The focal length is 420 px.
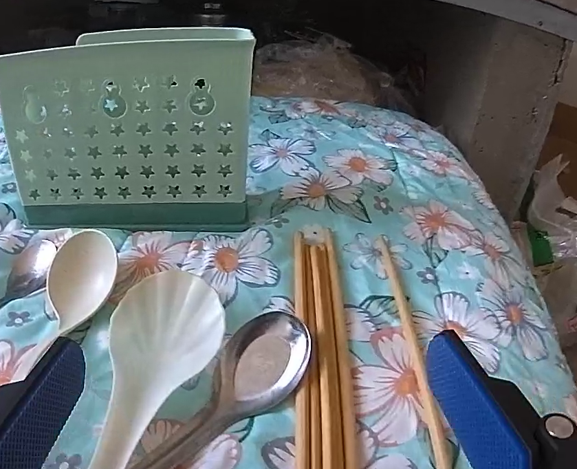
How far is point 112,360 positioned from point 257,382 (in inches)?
3.15

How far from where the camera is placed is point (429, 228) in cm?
32.6

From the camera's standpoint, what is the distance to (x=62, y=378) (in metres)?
0.092

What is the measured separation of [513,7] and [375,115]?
0.788 feet

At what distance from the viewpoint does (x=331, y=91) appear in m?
0.579

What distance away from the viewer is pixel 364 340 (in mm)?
244

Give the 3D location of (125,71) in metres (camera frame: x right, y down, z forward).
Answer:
(-0.103, -0.104, 0.242)

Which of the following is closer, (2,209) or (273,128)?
(2,209)

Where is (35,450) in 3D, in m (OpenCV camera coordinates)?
(-0.055, 0.049, 0.073)

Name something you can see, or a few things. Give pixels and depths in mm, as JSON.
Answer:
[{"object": "shell-shaped white spoon", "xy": [155, 353], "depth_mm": 222}, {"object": "cream spoon", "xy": [82, 281], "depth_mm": 251}, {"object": "mint green utensil holder", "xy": [130, 132], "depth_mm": 267}]

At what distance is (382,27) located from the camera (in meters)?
0.839

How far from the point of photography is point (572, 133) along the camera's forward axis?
1.058 meters

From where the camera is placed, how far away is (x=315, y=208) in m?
0.331

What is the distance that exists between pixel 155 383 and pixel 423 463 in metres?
0.145

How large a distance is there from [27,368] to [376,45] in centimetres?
87.7

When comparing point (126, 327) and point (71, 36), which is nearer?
point (126, 327)

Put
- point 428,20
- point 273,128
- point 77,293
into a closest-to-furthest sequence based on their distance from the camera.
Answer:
1. point 77,293
2. point 273,128
3. point 428,20

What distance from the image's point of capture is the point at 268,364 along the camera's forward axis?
0.726 feet
